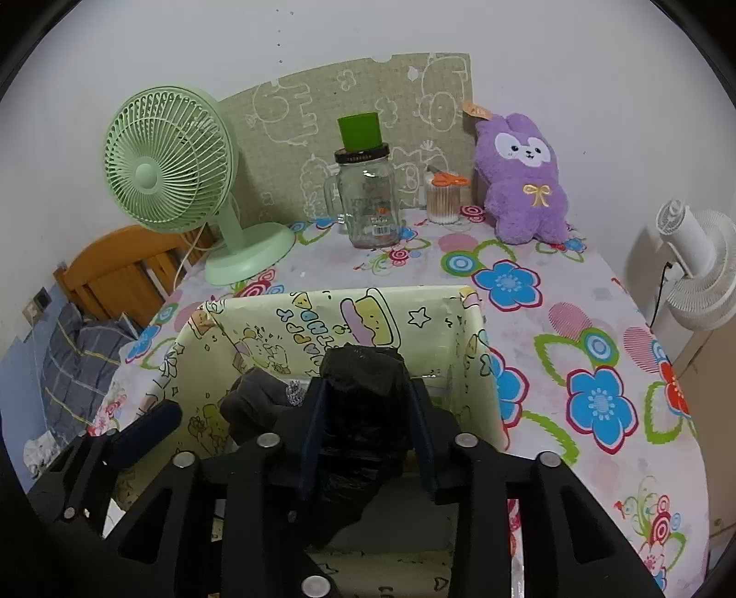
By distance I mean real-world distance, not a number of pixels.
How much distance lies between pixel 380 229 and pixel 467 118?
25.5cm

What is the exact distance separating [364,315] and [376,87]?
402 mm

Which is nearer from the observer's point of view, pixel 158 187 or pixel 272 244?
pixel 158 187

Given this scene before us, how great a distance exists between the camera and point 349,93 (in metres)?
0.35

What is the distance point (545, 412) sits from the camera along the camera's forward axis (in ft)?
0.59

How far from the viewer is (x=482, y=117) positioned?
33.1 cm

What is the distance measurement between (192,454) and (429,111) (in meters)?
0.50

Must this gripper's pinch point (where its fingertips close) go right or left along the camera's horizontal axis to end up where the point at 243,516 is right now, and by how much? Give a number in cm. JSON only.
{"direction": "left", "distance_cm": 2.8}

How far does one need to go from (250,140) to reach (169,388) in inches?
18.01

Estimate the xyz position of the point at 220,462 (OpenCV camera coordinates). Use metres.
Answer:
(-0.044, 0.044, 0.069)

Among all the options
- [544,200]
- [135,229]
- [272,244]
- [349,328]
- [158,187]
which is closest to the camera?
[349,328]

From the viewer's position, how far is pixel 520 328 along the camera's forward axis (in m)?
0.24

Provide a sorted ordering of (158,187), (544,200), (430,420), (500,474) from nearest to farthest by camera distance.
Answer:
(500,474) < (430,420) < (158,187) < (544,200)

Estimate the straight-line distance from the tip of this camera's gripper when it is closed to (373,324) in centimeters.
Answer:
5.5

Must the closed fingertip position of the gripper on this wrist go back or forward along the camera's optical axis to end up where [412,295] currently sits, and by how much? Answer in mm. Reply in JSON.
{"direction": "forward", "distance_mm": 32}

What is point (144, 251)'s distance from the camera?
0.55m

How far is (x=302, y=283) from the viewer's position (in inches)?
14.34

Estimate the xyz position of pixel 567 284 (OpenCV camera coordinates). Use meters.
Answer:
(0.241, -0.037, 0.275)

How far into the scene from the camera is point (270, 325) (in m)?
0.19

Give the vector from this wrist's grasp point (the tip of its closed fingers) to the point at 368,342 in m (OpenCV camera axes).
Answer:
(0.001, -0.018, 0.056)

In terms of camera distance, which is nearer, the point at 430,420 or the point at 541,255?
the point at 430,420

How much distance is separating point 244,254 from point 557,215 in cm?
47.6

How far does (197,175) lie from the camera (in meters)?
0.26

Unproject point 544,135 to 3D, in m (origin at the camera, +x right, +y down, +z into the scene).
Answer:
(0.315, -0.316, 0.350)

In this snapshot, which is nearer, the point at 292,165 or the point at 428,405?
the point at 428,405

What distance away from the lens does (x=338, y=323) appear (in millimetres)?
179

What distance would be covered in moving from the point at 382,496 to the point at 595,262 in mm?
389
